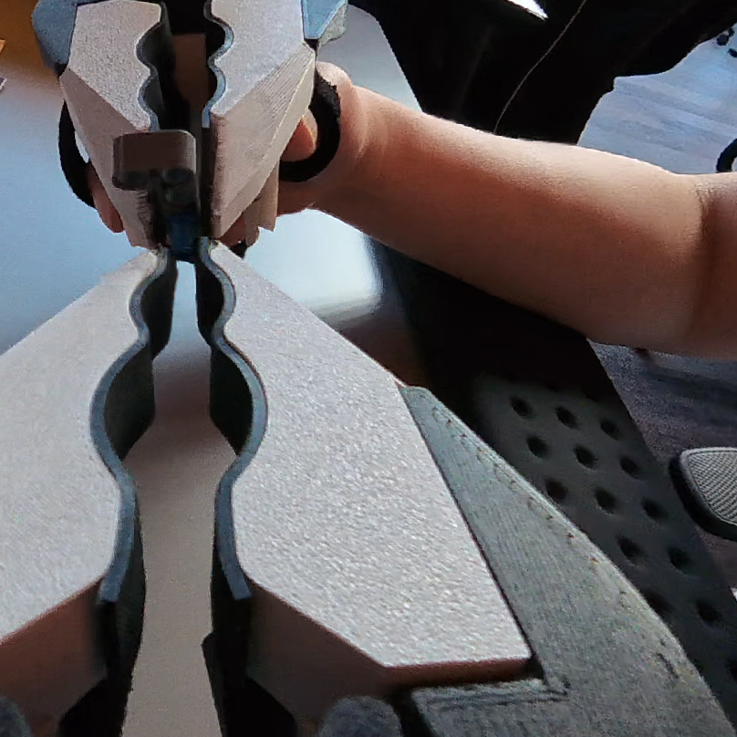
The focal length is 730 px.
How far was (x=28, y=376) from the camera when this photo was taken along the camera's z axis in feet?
0.30

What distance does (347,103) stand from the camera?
0.30 m

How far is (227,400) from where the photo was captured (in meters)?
0.10

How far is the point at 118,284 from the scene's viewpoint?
0.11 m

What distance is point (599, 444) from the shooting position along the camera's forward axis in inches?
14.00

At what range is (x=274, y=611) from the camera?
0.231 ft

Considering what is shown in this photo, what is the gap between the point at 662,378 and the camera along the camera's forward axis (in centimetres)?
196.9

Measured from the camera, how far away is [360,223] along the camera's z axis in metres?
0.34

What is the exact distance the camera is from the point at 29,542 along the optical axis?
0.07 m

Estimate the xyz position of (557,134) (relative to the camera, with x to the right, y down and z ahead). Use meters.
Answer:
(0.268, -0.369, 1.214)
